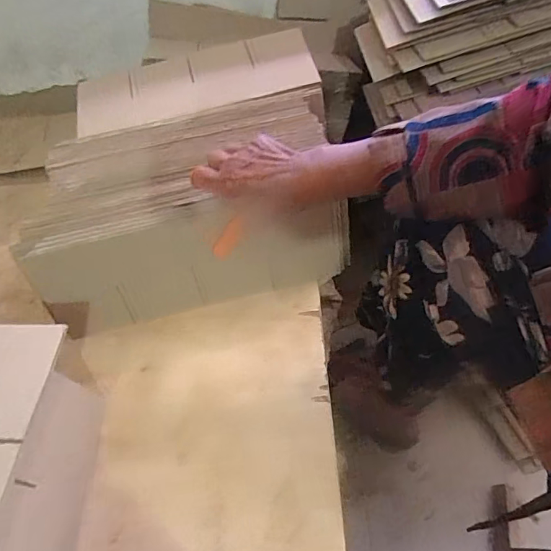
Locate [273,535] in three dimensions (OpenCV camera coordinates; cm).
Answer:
(-0.2, 24.1, 42.1)

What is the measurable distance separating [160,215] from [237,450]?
26.8cm

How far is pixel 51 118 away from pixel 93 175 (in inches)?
15.22

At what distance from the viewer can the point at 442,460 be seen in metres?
0.765

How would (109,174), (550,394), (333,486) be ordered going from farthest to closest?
1. (109,174)
2. (333,486)
3. (550,394)

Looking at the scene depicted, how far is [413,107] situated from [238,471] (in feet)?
1.758

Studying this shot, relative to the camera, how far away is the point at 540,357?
0.399 metres

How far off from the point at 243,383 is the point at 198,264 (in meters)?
0.151

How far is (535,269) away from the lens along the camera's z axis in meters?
0.391

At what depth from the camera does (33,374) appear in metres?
0.392

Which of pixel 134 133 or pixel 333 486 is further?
pixel 134 133

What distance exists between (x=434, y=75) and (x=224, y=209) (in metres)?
0.338

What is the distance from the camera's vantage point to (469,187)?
380mm

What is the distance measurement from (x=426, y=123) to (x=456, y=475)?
24.00 inches

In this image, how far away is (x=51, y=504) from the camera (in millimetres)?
437

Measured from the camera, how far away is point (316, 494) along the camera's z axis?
0.436 meters

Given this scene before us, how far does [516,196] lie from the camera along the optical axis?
0.372m

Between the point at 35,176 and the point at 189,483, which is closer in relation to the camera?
the point at 189,483

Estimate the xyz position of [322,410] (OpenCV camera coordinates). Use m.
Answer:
(0.050, 0.145, 0.487)

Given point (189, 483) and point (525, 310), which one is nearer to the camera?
point (525, 310)

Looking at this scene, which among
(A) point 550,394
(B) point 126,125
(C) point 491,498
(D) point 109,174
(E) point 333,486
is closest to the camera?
(A) point 550,394

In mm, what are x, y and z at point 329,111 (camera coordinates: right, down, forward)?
(92, -280, 772)

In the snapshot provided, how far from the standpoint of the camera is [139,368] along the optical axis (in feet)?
1.769
